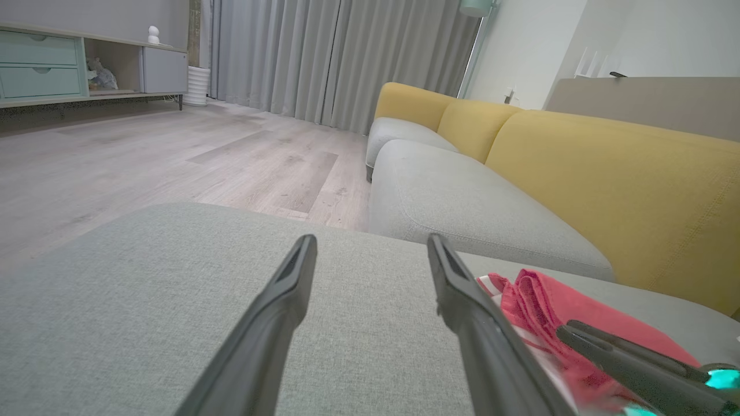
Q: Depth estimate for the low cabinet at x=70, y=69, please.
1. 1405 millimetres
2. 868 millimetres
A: 1
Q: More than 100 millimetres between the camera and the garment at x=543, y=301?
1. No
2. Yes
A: 2
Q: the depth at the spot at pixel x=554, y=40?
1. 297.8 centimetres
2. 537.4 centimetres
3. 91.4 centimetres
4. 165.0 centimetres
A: 4
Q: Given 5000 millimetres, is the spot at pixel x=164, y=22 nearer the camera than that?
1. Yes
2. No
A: 1
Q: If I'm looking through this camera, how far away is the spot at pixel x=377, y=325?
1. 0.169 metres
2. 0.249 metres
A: 2
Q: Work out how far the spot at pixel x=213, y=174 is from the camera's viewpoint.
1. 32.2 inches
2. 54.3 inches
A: 2
